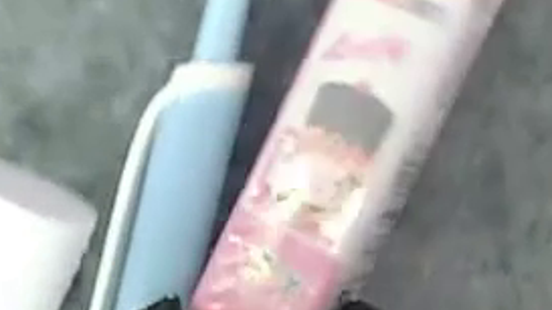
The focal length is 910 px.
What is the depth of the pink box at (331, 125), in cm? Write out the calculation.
Physical span ≈ 2.0 cm
Edges: (283, 102), (417, 167)
Span in the image = √((417 - 283)² + (167 - 102)²) = 149 px
Depth = focal length · physical span / span in the image = 910 · 2.0 / 149 = 12.2 cm
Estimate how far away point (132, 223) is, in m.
0.134
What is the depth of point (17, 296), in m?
0.125
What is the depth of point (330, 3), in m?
0.132
